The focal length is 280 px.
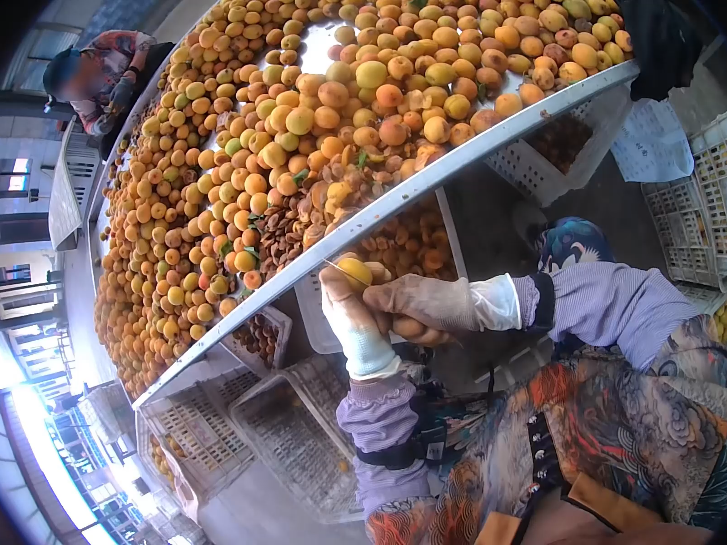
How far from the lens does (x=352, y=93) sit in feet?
1.182

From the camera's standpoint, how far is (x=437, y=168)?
0.313 meters

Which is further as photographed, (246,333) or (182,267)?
(246,333)

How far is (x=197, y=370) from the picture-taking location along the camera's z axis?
3.852 feet

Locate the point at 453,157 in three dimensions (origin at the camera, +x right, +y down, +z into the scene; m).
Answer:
(0.107, -0.140, 0.303)

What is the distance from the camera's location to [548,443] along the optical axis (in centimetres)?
20.0

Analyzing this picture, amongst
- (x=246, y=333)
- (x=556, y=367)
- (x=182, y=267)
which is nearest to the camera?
(x=556, y=367)

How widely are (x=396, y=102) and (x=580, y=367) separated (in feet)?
1.479

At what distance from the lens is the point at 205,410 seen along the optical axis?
0.740 metres

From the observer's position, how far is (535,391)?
29.8 cm

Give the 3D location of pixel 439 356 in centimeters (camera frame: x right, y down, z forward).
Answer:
(21.8, 24.2, 75.6)

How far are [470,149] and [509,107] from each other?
96 millimetres

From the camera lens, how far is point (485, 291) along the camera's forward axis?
0.261 meters

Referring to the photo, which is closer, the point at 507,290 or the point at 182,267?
the point at 507,290

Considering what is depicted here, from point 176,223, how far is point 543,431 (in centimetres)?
80.5

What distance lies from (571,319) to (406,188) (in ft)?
0.797

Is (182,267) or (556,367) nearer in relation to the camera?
(556,367)

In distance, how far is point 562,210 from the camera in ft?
2.040

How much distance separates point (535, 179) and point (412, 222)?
0.339 meters

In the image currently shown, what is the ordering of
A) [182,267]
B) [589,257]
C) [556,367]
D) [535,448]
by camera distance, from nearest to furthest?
[535,448]
[589,257]
[556,367]
[182,267]

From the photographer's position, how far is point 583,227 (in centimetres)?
26.1

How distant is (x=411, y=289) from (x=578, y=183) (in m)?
0.411

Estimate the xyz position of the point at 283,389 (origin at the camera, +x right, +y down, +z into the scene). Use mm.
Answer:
(-317, 455, 991)
